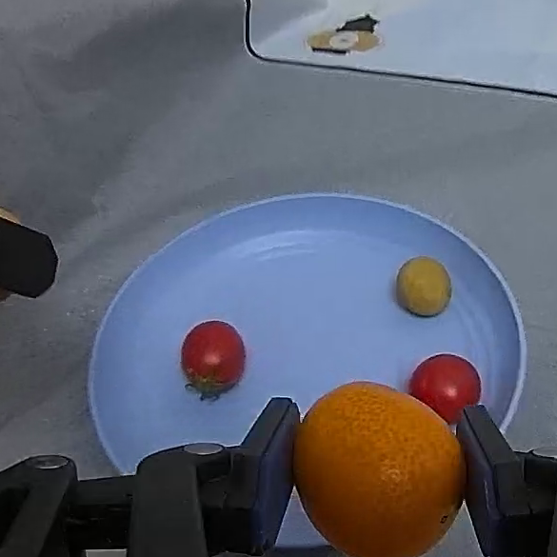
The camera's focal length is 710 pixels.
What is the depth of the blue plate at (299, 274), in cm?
32.7
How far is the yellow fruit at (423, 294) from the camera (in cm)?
33.1
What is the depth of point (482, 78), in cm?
50.0
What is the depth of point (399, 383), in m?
0.31
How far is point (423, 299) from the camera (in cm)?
33.3
